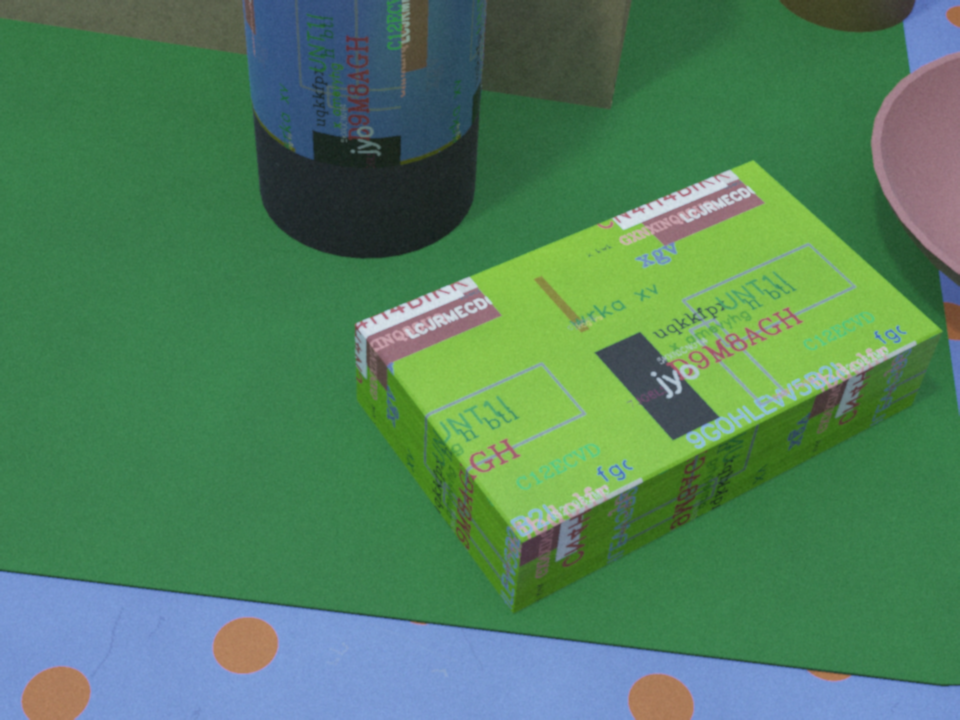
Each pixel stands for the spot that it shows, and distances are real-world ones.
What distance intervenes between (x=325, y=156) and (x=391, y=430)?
0.093 meters

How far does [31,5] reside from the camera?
0.562 meters

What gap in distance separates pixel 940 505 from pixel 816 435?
0.139ft

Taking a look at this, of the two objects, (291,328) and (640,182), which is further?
(640,182)

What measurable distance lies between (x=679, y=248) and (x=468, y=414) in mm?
94

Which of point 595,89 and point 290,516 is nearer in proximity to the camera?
point 290,516

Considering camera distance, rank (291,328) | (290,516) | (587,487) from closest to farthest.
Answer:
(587,487), (290,516), (291,328)

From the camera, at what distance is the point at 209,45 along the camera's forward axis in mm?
561

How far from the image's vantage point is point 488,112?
544mm

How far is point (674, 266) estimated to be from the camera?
44.2 cm

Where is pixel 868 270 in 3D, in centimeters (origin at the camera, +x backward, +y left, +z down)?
(-44.5, -11.9, -2.7)

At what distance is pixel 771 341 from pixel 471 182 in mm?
129

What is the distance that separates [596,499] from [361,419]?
0.092m

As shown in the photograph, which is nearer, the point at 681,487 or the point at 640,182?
the point at 681,487

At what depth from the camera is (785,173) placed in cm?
52.9

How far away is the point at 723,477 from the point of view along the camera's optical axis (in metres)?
0.414

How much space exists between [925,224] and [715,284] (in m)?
0.104

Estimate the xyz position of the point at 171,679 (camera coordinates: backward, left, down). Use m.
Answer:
(-0.383, 0.081, 0.084)

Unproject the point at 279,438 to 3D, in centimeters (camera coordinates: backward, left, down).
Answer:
(-43.6, 6.0, 2.4)

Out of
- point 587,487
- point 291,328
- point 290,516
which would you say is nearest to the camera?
point 587,487

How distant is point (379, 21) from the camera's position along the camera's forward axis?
0.419m

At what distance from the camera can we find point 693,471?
40.1cm

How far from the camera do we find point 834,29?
23.22 inches
